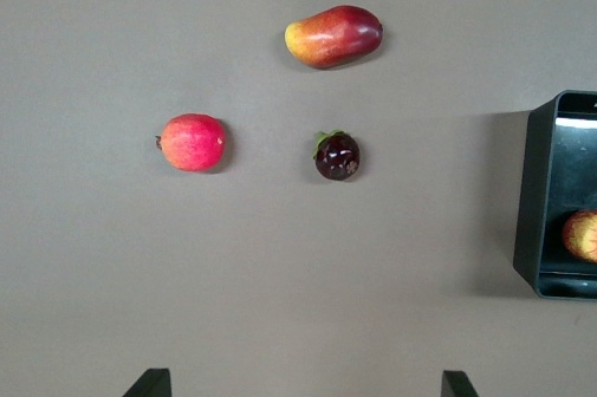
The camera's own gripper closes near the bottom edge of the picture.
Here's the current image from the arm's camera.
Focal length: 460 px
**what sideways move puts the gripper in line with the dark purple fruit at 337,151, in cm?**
It comes to 1.3 centimeters to the right.

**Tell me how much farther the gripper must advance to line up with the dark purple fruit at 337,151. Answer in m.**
Looks like 0.426 meters.

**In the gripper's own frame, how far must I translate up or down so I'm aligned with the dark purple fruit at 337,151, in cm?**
Move 11.3 centimeters up.

